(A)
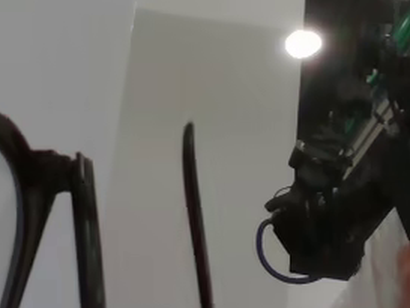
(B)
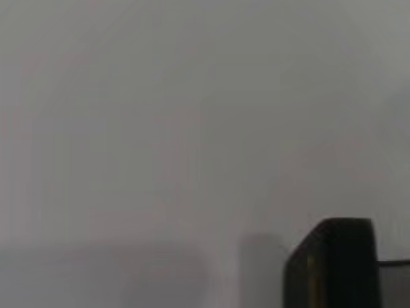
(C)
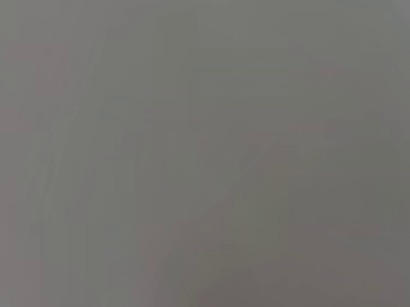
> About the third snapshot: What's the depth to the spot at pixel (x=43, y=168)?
1.1 feet
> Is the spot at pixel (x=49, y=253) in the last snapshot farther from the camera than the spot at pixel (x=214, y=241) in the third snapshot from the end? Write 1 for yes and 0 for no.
0
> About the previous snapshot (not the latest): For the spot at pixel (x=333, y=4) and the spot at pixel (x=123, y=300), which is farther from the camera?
the spot at pixel (x=333, y=4)
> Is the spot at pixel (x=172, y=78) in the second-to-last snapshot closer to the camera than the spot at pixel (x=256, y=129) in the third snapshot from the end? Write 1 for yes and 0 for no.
1
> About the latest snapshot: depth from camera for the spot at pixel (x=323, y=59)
1.2 feet
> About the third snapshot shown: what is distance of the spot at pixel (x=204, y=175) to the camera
1.1 feet
